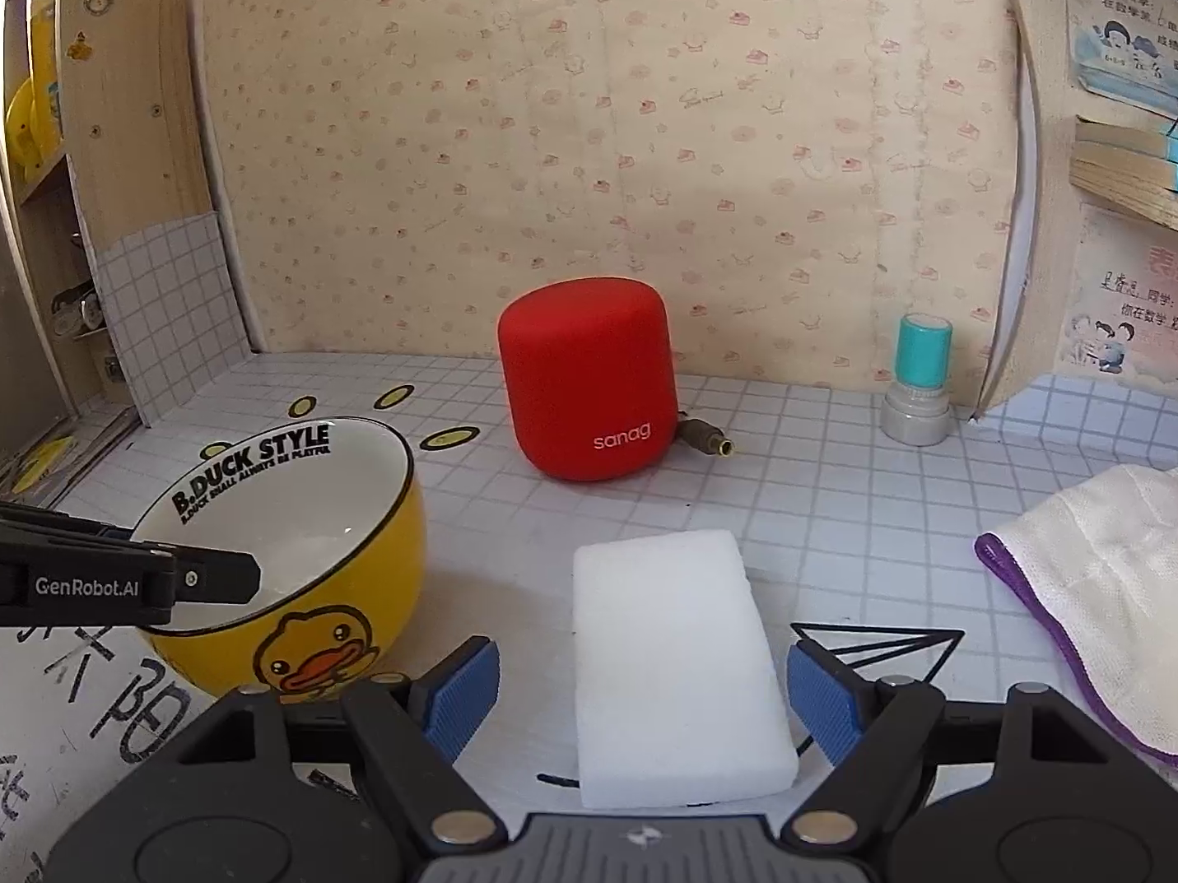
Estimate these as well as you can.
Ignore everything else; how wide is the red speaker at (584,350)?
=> About 2.9 inches.
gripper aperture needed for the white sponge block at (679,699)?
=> Close to 2.3 inches.
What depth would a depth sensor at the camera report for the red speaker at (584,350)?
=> Close to 9.7 inches.
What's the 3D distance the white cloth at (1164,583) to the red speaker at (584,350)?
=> Around 10.3 inches.
